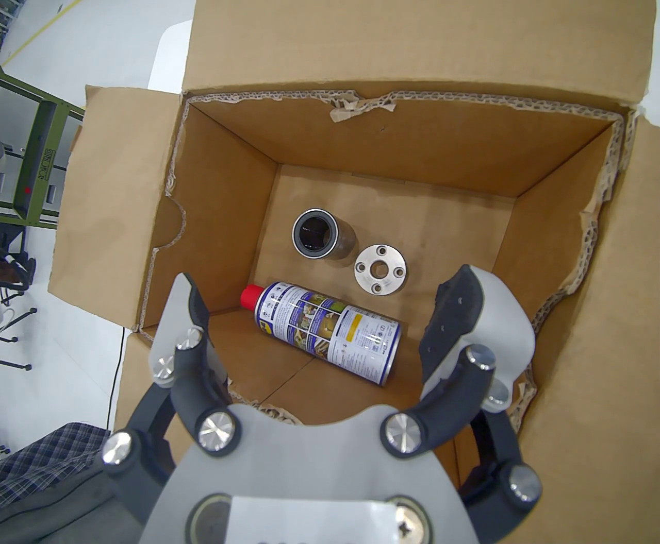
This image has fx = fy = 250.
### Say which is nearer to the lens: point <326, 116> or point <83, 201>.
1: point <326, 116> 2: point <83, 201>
1

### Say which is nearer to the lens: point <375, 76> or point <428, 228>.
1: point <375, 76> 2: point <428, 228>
1

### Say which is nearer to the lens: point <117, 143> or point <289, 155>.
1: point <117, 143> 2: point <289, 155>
1

